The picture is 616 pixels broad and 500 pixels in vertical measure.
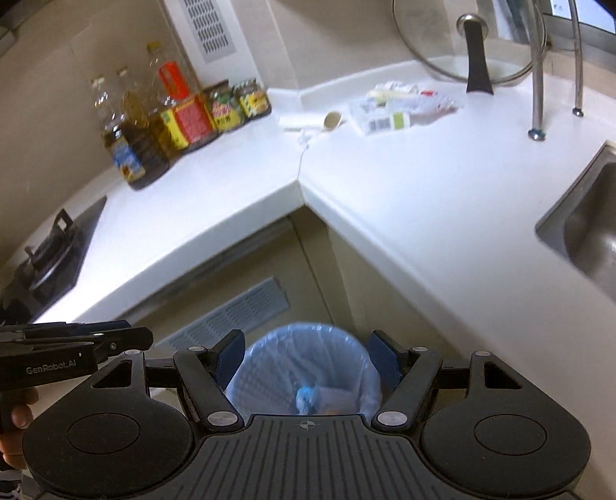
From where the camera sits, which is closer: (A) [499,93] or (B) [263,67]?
(A) [499,93]

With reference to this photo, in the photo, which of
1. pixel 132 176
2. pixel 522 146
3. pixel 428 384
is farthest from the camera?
pixel 132 176

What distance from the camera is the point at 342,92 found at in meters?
0.510

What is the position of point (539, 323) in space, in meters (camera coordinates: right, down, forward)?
(0.145, 0.043, 0.133)

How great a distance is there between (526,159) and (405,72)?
408 millimetres

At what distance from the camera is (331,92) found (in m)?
0.502

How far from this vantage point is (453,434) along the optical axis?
0.046 meters

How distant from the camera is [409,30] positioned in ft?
1.610

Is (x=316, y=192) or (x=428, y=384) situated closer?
(x=428, y=384)

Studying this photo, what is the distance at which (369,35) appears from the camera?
47.1 centimetres

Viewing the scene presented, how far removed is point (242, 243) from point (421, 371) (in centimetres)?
32.3

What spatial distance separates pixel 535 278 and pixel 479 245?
5.2 centimetres

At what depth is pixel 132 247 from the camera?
0.358m

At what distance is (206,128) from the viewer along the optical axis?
588 mm

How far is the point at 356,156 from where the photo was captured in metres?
0.345

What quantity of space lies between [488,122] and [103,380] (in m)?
0.495

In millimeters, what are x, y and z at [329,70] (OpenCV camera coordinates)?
(43, -353, 488)
